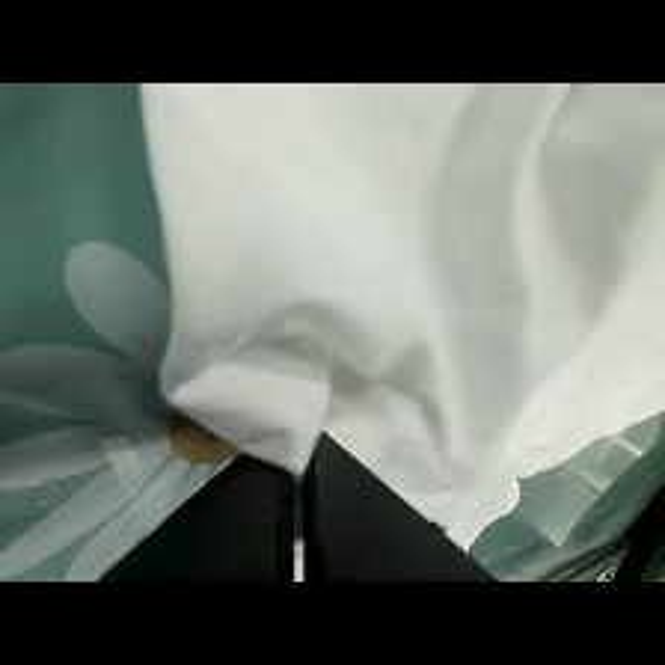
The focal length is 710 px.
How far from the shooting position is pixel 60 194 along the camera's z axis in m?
0.11

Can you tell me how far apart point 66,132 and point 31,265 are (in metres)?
0.02

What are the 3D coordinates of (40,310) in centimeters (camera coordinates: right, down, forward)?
(-4.4, -0.6, 11.7)

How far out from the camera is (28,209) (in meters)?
0.11

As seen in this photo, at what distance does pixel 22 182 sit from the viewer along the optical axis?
4.07 inches

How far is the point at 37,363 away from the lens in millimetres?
122

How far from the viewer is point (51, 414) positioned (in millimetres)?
130

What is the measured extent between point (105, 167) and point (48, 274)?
0.77 inches

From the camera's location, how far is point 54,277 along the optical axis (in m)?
0.12

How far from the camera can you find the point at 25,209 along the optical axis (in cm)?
10.6

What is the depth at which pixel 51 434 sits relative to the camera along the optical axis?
0.435 ft

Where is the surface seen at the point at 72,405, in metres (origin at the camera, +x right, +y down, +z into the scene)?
(-0.044, 0.011, 0.132)

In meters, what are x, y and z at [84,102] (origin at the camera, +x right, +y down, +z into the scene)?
(-0.032, -0.035, 0.103)

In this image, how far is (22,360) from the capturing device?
0.395ft
